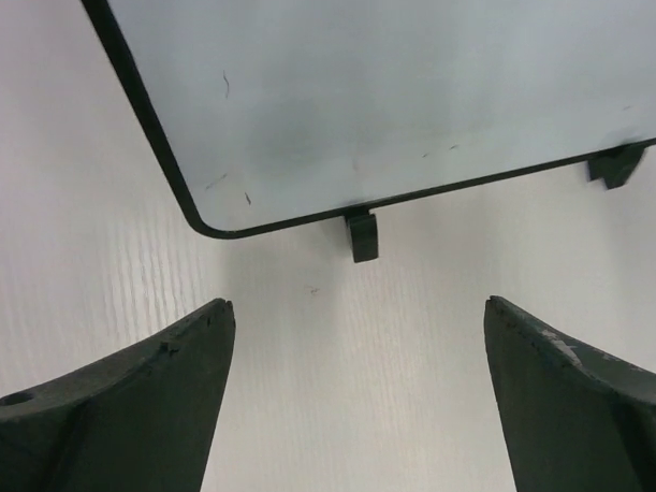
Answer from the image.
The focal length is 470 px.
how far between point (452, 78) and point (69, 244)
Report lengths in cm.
~18.7 cm

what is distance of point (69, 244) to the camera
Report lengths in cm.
~22.7 cm

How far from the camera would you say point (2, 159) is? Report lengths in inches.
~8.7 in

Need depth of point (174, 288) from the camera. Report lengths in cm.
~23.4 cm

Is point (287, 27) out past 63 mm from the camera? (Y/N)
Y

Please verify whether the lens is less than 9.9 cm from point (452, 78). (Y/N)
N

